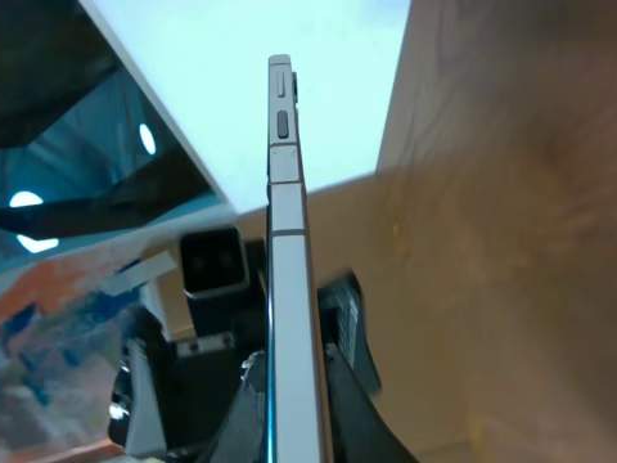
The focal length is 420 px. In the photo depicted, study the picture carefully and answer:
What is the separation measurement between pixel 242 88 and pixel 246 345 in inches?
18.19

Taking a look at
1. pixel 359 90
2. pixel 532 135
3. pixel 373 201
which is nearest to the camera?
pixel 532 135

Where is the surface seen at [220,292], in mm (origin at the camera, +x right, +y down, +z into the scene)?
(-56, 39, 261)

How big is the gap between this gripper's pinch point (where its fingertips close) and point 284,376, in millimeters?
31

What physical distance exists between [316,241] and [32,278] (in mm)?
688

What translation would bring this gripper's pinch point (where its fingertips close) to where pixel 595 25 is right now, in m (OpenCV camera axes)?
(0.190, -0.167, 0.181)

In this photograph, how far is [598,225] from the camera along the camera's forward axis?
0.333 m

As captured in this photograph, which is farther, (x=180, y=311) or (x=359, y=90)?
(x=180, y=311)

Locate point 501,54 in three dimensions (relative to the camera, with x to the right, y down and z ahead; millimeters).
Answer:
(173, -159, 381)

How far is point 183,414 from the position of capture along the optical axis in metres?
0.220

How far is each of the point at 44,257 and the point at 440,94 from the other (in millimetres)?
952

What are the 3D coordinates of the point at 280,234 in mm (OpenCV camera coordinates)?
(-6, 1, 86)

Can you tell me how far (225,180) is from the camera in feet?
2.841

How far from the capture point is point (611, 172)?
30.3 centimetres

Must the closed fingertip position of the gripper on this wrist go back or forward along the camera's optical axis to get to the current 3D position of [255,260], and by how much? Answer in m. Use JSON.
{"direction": "forward", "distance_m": 0.185}

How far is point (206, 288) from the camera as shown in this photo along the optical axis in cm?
26.1

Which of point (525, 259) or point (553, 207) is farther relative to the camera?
point (525, 259)

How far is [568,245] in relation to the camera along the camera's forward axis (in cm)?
37.5

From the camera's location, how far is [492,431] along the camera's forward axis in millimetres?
745

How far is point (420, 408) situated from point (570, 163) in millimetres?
685

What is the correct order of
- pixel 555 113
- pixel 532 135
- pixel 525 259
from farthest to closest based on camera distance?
pixel 525 259 → pixel 532 135 → pixel 555 113

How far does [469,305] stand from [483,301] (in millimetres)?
61

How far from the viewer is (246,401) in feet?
0.253

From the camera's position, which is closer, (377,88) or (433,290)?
(377,88)

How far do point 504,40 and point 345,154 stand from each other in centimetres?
54.2

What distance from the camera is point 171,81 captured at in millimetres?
551

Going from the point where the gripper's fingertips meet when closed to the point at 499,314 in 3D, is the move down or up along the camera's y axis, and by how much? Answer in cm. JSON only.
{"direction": "down", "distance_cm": 7.5}
